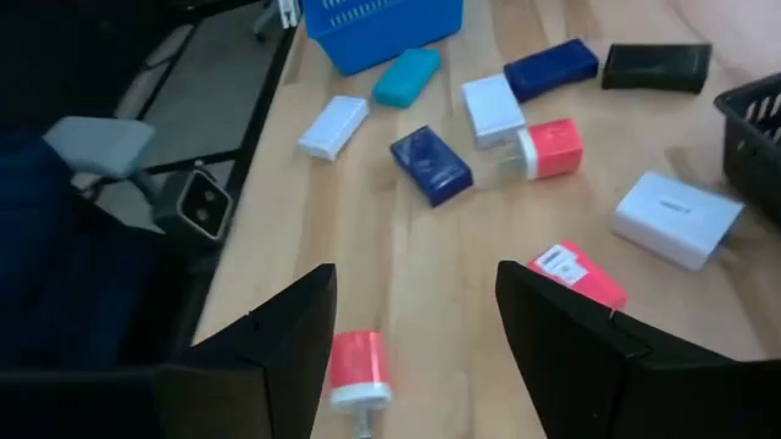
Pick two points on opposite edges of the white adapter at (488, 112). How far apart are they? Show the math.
Real span ≈ 3.4 cm
Edges: (472, 117), (518, 105)
Span in pixels = sqrt((518 - 472)^2 + (117 - 105)^2) = 48 px
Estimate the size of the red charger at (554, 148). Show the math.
Real span ≈ 3.5 cm
Edges: (524, 155), (581, 142)
Span in pixels = sqrt((581 - 524)^2 + (155 - 142)^2) = 58 px
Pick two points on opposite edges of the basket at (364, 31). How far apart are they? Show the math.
Real span ≈ 12.9 cm
Edges: (311, 37), (443, 37)
Span in pixels = 443 - 311 = 132 px
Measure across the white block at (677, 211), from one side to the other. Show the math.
Real span ≈ 3.9 cm
Edges: (657, 253), (690, 186)
Span in pixels = sqrt((690 - 657)^2 + (253 - 186)^2) = 75 px
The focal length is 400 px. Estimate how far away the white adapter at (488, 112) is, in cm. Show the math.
Distance from the camera = focal length * real span / span in pixels = 400 * 3.4 / 48 = 28.3 cm
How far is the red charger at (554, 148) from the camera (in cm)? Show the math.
Distance from the camera = focal length * real span / span in pixels = 400 * 3.5 / 58 = 24.1 cm
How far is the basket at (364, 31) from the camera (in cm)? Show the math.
Distance from the camera = focal length * real span / span in pixels = 400 * 12.9 / 132 = 39.1 cm
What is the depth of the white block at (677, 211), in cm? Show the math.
Distance from the camera = focal length * real span / span in pixels = 400 * 3.9 / 75 = 20.8 cm
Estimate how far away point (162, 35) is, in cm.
260.6
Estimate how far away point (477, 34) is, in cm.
38.0
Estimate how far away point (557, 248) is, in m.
0.198
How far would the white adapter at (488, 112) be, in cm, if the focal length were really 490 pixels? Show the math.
Distance from the camera = focal length * real span / span in pixels = 490 * 3.4 / 48 = 34.7 cm
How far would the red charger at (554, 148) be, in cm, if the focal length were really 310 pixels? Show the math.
Distance from the camera = focal length * real span / span in pixels = 310 * 3.5 / 58 = 18.7 cm
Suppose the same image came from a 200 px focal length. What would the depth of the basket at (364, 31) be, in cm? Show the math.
Distance from the camera = focal length * real span / span in pixels = 200 * 12.9 / 132 = 19.5 cm
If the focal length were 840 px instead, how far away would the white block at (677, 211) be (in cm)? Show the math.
Distance from the camera = focal length * real span / span in pixels = 840 * 3.9 / 75 = 43.7 cm
